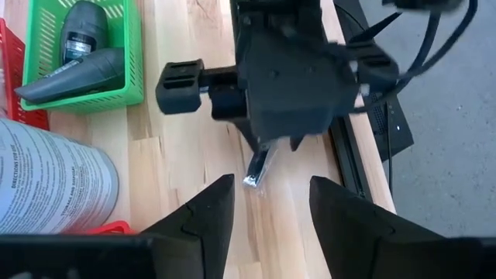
Q: To look directly at the green basket at (36, 42), should a person sharing the camera's viewpoint turn right or left?
A: left
Q: Taking x to grow rightward, would the offset dx = x_centre - x_object for the green basket at (36, 42) be negative or positive?
A: positive
Q: To set a cup down as far from the red basket at (35, 118) as possible, which side of the image should it go on, left or right?
A: right
